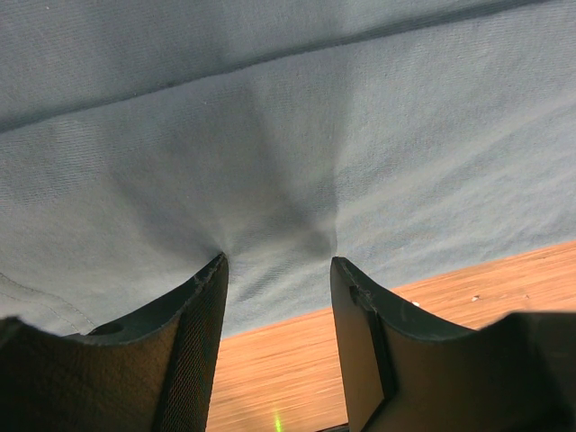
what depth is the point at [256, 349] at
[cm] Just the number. 21.4
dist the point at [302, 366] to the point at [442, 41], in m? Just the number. 0.216
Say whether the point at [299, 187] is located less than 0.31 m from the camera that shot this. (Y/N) Y
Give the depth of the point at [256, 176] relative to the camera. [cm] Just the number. 12.3
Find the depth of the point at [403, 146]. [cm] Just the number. 12.7
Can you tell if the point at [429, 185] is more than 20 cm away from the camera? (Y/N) N
